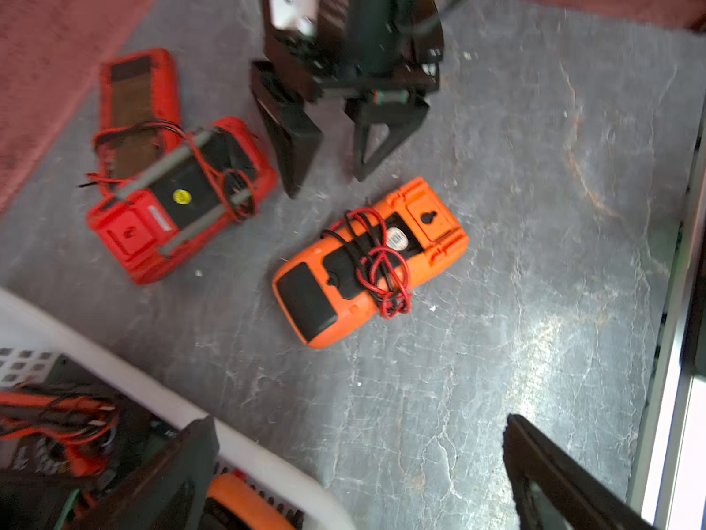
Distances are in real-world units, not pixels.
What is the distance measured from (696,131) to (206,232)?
1.645 ft

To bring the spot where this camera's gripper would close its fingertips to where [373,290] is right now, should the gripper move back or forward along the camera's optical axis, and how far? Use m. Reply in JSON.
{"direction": "forward", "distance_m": 0.142}

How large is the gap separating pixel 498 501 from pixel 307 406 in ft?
0.57

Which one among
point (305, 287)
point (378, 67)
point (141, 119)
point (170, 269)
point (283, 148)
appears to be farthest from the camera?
point (141, 119)

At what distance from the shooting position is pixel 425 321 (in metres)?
0.28

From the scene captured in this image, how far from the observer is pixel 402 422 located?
0.26m

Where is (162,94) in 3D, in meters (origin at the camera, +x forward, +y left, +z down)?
(0.343, 0.217, -0.182)

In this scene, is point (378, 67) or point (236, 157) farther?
point (236, 157)

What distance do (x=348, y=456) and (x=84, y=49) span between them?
1.920 feet

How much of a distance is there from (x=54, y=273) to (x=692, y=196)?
0.67 metres

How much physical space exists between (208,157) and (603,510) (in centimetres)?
30.6

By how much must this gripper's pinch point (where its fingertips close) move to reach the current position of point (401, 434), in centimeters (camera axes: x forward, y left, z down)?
(16.5, -4.1, 8.9)

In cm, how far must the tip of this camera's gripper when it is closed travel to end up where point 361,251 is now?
16.7

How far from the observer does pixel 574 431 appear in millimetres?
246

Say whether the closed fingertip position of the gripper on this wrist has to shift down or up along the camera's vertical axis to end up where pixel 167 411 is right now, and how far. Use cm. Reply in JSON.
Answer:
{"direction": "down", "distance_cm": 3.5}

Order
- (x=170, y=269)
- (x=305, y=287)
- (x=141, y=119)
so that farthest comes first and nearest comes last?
(x=141, y=119) > (x=170, y=269) > (x=305, y=287)

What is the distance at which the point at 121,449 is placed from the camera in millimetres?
224

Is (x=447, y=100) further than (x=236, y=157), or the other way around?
(x=447, y=100)

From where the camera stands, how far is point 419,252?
0.853ft

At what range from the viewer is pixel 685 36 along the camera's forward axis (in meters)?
0.32

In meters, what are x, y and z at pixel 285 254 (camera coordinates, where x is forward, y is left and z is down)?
(0.317, 0.071, -0.011)

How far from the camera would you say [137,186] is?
0.27 m

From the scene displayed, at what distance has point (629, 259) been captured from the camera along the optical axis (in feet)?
0.90

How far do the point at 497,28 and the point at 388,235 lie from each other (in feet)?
0.98

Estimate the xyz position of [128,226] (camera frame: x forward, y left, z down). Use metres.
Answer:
(0.274, 0.203, -0.033)

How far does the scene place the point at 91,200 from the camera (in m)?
0.36

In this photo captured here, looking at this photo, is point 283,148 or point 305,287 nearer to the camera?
point 283,148
